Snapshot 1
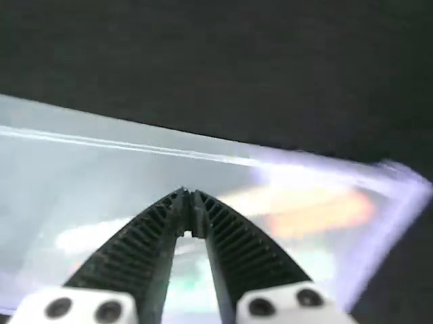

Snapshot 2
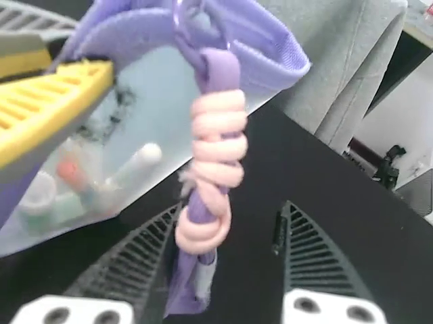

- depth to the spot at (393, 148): 173.0 centimetres
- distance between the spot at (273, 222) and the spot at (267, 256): 4.1 centimetres
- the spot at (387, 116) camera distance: 174.5 centimetres
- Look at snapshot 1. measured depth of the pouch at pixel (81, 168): 15.1 centimetres
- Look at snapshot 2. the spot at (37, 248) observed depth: 24.2 centimetres
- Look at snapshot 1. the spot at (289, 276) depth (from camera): 8.7 centimetres
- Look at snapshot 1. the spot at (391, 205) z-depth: 16.1 centimetres
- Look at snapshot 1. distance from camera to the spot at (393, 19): 11.8 centimetres
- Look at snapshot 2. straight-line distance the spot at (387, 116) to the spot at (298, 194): 165.4 centimetres
